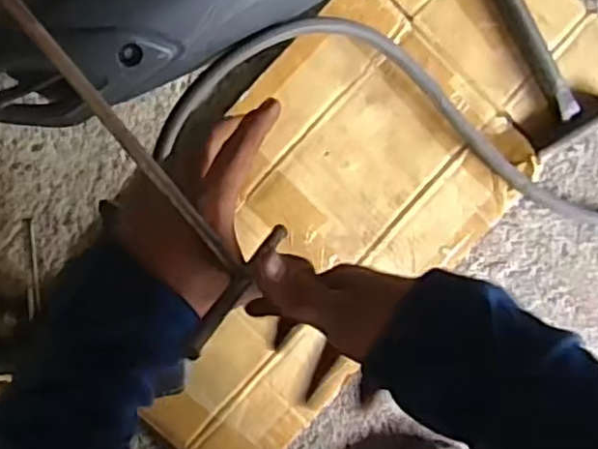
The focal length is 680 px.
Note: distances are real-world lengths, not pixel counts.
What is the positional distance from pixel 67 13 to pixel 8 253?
258 millimetres

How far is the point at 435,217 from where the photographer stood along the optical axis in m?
0.731

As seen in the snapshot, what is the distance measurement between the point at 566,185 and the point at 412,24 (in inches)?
9.38

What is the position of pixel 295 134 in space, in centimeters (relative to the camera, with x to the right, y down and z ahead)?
(-0.9, -9.0, 70.0)

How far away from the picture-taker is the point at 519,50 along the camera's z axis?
0.744 m

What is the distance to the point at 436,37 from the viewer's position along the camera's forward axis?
729mm

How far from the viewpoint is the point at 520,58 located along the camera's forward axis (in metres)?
0.745

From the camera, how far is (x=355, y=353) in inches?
14.29

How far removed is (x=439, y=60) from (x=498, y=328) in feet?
1.435

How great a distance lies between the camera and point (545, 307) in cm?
77.4

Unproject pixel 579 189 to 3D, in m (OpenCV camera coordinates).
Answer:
(0.287, -0.034, 0.778)

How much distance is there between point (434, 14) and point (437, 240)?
0.227 metres

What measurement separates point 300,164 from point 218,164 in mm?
293

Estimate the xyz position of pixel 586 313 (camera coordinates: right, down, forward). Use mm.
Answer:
(301, 98, 785)

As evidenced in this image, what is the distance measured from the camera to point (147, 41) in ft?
1.738

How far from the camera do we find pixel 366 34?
65.5cm

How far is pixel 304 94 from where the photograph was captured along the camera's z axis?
0.700 metres
